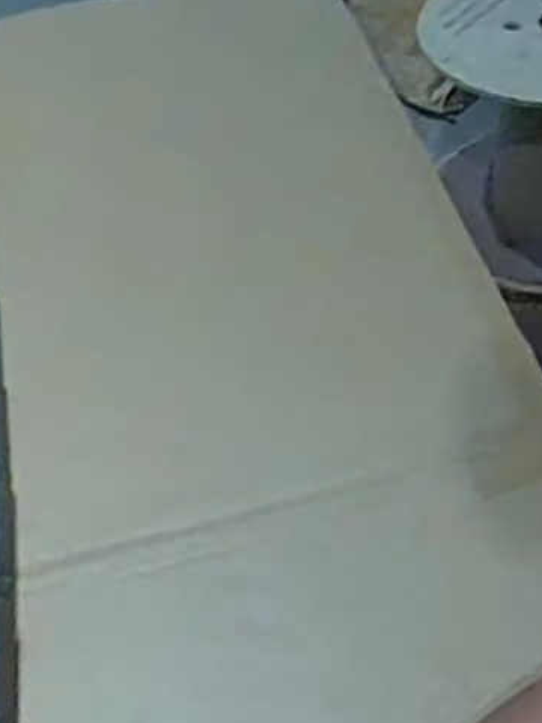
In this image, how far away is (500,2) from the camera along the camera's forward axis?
1.203m

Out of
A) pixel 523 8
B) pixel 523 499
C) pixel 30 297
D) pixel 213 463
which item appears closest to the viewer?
pixel 523 499

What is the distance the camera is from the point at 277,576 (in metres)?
0.543

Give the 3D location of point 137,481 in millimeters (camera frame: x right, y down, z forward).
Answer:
(-81, 73, 604)

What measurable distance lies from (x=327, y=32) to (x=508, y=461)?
646mm

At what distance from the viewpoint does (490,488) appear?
1.814ft

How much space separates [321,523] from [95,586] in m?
0.131

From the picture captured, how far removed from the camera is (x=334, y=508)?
56.2 centimetres

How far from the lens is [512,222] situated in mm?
1297

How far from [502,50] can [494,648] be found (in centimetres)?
81.6

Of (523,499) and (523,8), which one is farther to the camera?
(523,8)

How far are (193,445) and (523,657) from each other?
0.791 ft

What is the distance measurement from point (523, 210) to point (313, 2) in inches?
17.37

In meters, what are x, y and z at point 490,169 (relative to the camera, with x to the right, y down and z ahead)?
(0.303, -0.265, 1.339)

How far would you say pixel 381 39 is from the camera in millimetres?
1778

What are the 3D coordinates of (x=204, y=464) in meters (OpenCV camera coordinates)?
(-0.042, 0.064, 0.613)

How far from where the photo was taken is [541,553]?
53.1 centimetres

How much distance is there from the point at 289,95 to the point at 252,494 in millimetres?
681

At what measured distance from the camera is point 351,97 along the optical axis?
3.810 feet

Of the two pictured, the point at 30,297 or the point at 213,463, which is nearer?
the point at 213,463

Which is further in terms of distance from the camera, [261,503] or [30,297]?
[30,297]

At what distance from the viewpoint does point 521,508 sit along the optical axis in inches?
21.51

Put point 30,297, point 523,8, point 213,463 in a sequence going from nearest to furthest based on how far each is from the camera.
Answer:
point 213,463 < point 30,297 < point 523,8
